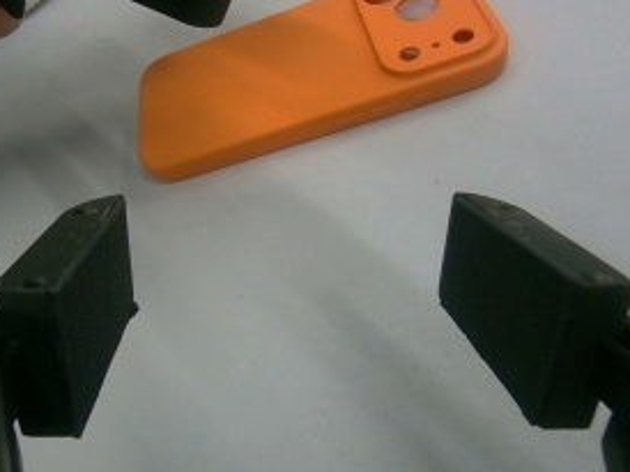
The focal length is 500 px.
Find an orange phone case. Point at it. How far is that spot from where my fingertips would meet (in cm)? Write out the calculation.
Where the fingertips would meet: pixel (291, 268), depth ~ 11.2 cm
Orange phone case: pixel (394, 44), depth ~ 19.6 cm
Ahead = object depth - fingertip depth = 19.6 - 11.2 = 8.4 cm
Right of the fingertips ~ 4.7 cm
Down from the fingertips ~ -8.3 cm
Distance = sqrt(ahead**2 + right**2 + down**2) = sqrt(8.4**2 + 4.7**2 + (-8.3)**2) = 12.7 cm
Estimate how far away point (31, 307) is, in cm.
6.9
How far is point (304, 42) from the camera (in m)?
0.22
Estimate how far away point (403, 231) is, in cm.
16.9
